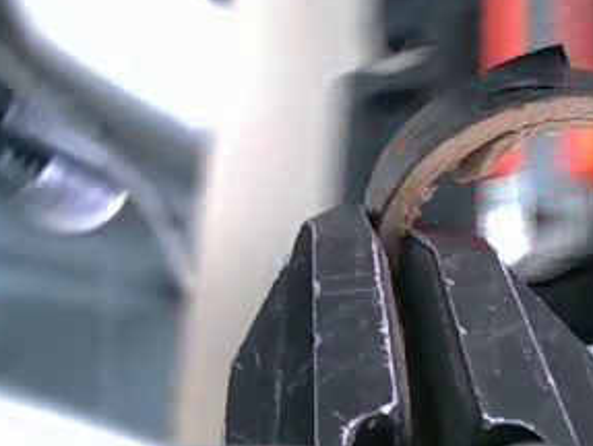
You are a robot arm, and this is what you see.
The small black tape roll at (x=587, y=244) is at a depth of 14.2 cm.
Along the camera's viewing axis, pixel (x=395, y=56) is 16.0 cm out.
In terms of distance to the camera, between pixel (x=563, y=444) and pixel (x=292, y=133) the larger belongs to pixel (x=292, y=133).
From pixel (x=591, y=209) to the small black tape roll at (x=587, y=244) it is 0.7 cm.
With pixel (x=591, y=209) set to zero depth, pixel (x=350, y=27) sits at 4.8 cm.
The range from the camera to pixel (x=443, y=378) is 6.9 cm.
